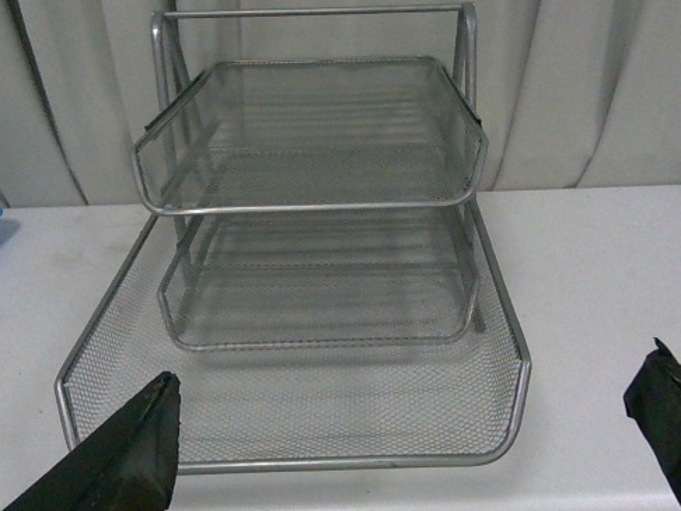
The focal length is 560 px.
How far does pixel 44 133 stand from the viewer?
0.697 metres

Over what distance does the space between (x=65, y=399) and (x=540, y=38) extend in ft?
1.998

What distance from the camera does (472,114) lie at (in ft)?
1.514

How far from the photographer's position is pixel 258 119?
0.704m

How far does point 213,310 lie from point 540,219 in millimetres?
409

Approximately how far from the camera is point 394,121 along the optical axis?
0.704 meters

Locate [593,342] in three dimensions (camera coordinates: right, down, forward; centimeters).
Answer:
(22.8, 7.8, 50.3)

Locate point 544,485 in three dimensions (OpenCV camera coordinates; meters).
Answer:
(0.138, 0.156, 0.377)

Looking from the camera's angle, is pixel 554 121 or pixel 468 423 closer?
pixel 468 423

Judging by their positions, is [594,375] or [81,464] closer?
[81,464]

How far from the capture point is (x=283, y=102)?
693mm

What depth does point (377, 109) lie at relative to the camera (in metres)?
0.697

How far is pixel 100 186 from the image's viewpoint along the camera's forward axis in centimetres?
74.3

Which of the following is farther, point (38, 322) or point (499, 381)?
point (38, 322)

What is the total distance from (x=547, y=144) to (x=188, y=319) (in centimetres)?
49.8

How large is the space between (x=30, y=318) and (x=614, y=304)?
0.580 m

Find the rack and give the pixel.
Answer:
(314,186)

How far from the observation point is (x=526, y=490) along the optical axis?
0.375 meters
